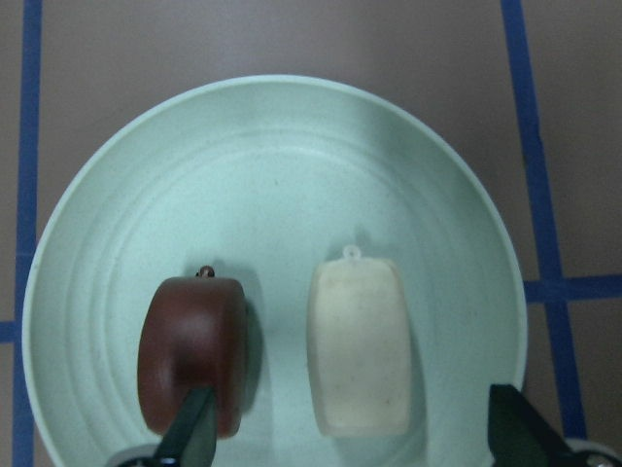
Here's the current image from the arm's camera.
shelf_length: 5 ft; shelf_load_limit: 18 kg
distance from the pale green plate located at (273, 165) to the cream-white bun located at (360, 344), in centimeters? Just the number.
9.4
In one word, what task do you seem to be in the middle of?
Grasping
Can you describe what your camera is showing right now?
Two rounded, oblong items, one dark reddish-brown and one cream-white, sit side by side on a pale green plate, with blue lines on the brown surface below and dark gripper tips at the bottom of the view.
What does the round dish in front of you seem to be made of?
It looks like it is made of smooth plastic.
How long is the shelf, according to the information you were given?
5 ft
